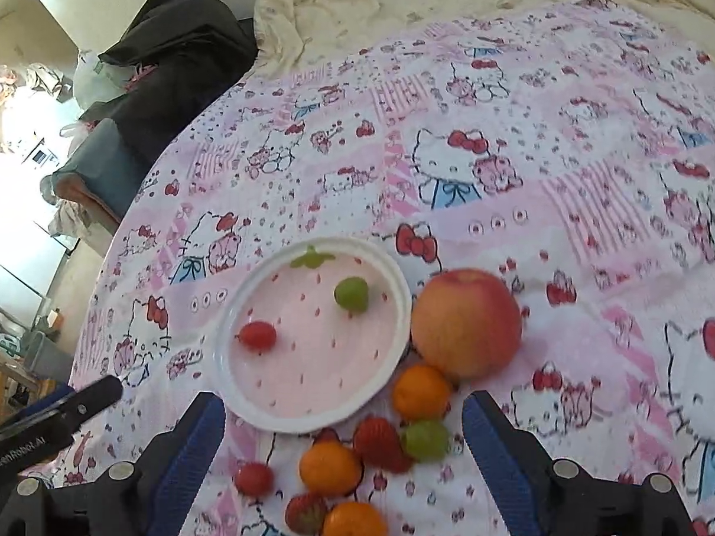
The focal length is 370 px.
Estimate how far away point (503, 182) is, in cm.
32.4
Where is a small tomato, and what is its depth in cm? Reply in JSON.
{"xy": [253, 479], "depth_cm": 25.4}
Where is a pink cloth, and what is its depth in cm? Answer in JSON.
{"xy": [624, 215], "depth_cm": 24.7}
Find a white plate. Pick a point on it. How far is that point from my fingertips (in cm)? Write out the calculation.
Where the fingertips would meet: at (345, 400), depth ~ 12.9 cm
White plate: at (240, 380), depth ~ 33.2 cm
Ahead = object depth - fingertip depth = 33.2 - 12.9 = 20.3 cm
Right of the fingertips ~ -9.8 cm
Down from the fingertips ~ 4.0 cm
Total distance = sqrt(ahead**2 + right**2 + down**2) = sqrt(20.3**2 + (-9.8)**2 + 4.0**2) = 22.9 cm
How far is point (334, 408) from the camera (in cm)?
28.6
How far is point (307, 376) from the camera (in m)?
0.321
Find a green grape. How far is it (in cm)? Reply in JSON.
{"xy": [352, 295], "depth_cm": 32.1}
